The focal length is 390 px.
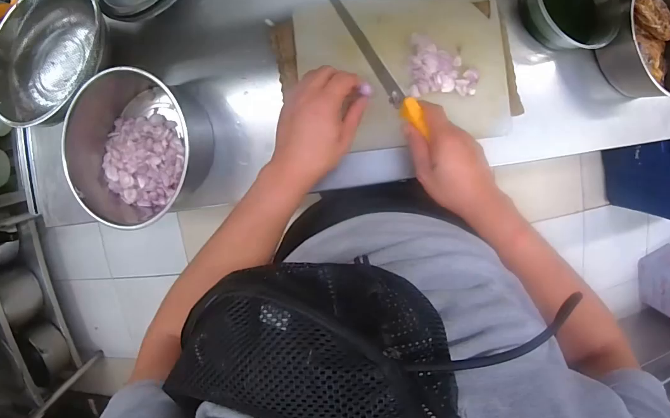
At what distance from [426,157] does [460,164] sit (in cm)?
4.3

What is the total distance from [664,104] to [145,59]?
0.888 metres

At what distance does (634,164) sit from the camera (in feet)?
3.563

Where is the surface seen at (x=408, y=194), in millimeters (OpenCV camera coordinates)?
(115, -22, 609)

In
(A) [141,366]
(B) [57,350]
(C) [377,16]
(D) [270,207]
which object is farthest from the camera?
(B) [57,350]

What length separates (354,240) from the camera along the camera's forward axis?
0.376m

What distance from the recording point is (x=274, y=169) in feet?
1.436

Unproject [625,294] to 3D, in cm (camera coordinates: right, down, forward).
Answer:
(132.1, 43.3, 140.9)

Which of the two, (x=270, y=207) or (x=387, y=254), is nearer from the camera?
(x=387, y=254)

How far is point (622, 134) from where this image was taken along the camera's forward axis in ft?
1.774

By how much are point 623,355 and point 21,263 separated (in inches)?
73.35

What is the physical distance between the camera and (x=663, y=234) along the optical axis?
54.21 inches

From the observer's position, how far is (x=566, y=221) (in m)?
1.386

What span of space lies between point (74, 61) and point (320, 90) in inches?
15.51

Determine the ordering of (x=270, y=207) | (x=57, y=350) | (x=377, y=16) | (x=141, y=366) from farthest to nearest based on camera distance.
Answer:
(x=57, y=350) > (x=377, y=16) > (x=270, y=207) > (x=141, y=366)

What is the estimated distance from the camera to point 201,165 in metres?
0.544

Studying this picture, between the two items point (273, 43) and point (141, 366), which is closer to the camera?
point (141, 366)

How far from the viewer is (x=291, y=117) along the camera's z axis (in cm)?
43.9

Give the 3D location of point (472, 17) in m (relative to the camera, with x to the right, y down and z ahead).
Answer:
(0.191, -0.267, 0.477)

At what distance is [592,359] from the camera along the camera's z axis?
0.327 metres

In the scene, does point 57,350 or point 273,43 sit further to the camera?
point 57,350

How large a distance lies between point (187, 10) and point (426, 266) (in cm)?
49.1

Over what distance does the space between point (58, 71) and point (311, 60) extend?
397mm
